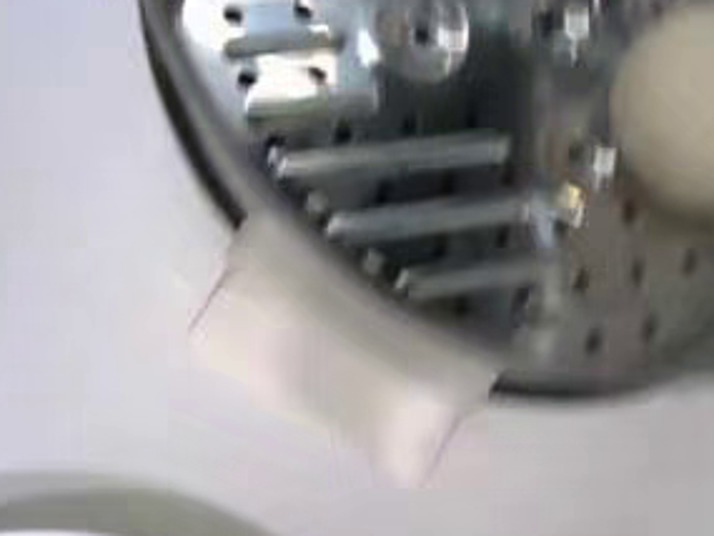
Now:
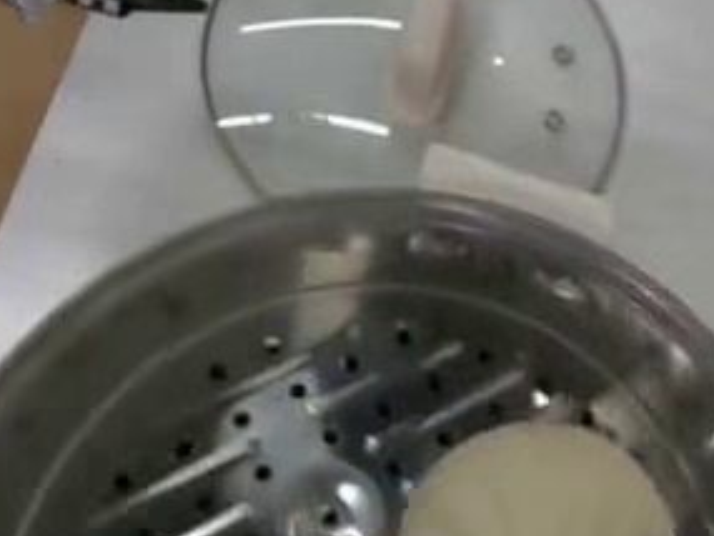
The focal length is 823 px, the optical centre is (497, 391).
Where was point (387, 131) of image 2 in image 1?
out of view
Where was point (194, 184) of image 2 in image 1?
out of view
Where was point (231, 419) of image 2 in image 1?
out of view
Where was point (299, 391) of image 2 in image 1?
out of view
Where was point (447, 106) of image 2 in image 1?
out of view
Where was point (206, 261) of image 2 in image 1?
out of view
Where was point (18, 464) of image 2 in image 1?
out of view
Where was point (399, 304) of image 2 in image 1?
out of view
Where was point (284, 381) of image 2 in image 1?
out of view
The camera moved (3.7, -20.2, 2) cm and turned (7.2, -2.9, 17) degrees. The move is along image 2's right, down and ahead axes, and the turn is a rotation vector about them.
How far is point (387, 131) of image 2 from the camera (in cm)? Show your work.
Same point in image 1: out of view, so can't triangulate
Depth by eye ~ 53.3 cm
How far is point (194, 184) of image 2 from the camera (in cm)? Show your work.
Same point in image 1: out of view, so can't triangulate
Depth by eye ~ 50.5 cm
